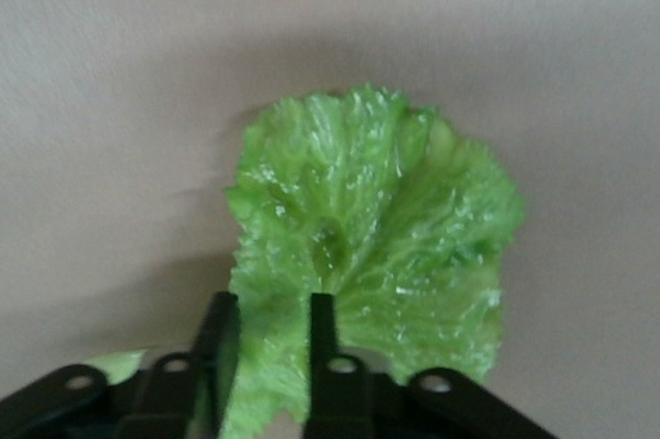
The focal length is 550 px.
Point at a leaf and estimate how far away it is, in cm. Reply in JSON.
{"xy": [374, 232], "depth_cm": 18.2}
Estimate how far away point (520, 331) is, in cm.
21.6
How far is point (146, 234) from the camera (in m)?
0.188
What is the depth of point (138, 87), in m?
0.181
